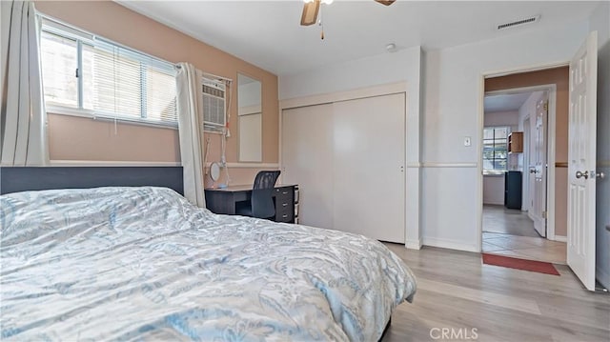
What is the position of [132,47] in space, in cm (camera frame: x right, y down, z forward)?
(-153, -111, 259)

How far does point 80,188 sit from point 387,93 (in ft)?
10.7

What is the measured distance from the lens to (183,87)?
288 cm

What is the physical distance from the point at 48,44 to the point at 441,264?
377 centimetres

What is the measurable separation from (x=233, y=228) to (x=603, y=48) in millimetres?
3325

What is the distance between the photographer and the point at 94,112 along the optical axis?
2.30 m

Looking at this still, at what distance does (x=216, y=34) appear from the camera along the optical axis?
3098 mm

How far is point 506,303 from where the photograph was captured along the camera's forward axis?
6.66 feet

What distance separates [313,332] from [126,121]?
250 cm

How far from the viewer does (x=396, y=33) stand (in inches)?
121

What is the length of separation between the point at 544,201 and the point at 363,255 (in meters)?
4.18

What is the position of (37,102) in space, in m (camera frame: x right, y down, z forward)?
(-1.77, -0.45, 1.92)

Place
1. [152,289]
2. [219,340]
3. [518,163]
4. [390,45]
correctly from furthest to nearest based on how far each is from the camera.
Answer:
[518,163], [390,45], [152,289], [219,340]

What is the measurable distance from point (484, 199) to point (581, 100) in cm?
566

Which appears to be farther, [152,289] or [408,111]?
[408,111]

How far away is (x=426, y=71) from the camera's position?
3.58 m

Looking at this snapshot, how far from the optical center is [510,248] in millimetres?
3467

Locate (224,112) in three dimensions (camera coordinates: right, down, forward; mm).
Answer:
(-980, -707, 3525)

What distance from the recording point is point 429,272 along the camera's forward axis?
2633 mm

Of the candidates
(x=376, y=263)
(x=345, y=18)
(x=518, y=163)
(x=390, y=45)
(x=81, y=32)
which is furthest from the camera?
(x=518, y=163)

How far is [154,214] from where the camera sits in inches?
77.6

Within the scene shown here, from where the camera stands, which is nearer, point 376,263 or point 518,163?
point 376,263

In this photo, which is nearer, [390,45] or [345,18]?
[345,18]
